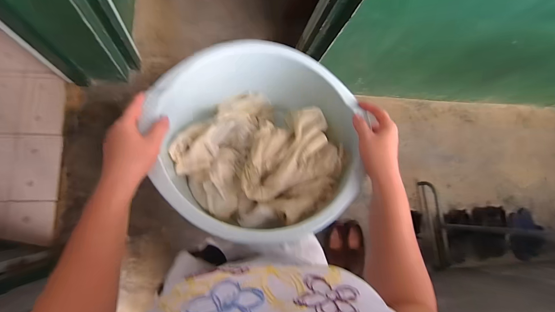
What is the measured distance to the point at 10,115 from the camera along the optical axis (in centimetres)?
128.1

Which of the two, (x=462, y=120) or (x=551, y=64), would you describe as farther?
(x=462, y=120)

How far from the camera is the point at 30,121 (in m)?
1.296

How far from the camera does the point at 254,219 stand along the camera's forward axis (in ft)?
1.583

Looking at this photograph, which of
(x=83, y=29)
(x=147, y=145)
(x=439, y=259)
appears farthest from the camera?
(x=439, y=259)

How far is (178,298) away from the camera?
26.9 centimetres

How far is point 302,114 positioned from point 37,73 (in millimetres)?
1434

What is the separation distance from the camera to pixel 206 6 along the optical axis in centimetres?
162.1

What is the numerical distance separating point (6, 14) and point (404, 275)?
1.301m

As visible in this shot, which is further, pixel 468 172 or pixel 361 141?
pixel 468 172

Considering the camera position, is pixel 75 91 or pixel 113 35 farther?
pixel 75 91

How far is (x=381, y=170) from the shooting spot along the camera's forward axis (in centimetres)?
42.5

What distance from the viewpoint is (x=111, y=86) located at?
1.342 metres

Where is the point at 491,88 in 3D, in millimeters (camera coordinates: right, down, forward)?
(1207, -383, 1570)

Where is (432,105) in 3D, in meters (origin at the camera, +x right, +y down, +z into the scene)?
(0.955, -0.312, 1.715)

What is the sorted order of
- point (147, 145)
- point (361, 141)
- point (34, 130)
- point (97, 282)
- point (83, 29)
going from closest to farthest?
point (97, 282)
point (147, 145)
point (361, 141)
point (83, 29)
point (34, 130)

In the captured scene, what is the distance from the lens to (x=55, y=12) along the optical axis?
97.3cm

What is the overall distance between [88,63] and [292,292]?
1.353 metres

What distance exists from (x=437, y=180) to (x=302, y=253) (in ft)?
4.685

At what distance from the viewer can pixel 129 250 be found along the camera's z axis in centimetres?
123.6

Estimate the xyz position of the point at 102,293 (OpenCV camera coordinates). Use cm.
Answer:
(-20.9, 16.5, 34.0)

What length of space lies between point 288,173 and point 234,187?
0.107 meters

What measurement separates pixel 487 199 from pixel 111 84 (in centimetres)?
216.0
